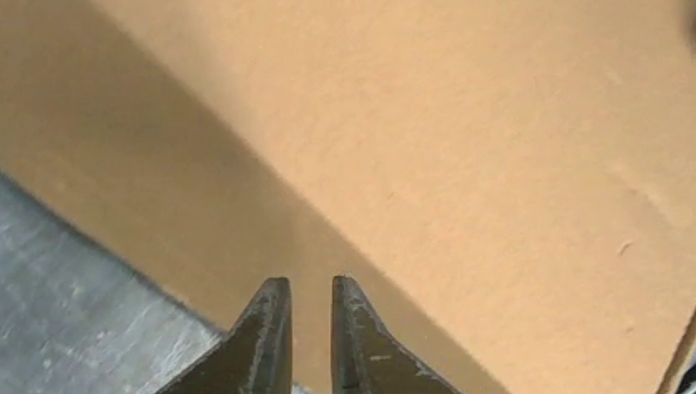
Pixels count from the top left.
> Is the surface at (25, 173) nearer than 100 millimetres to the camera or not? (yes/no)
no
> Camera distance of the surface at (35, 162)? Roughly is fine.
About 188 millimetres.
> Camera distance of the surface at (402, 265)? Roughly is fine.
I'd say 189 millimetres.
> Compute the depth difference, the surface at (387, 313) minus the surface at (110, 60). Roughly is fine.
Roughly 32 millimetres farther from the camera.
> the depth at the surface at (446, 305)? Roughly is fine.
Somewhere near 195 millimetres.
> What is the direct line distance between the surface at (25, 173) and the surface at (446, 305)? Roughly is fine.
120 millimetres
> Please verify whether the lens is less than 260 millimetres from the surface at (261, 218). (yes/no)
yes
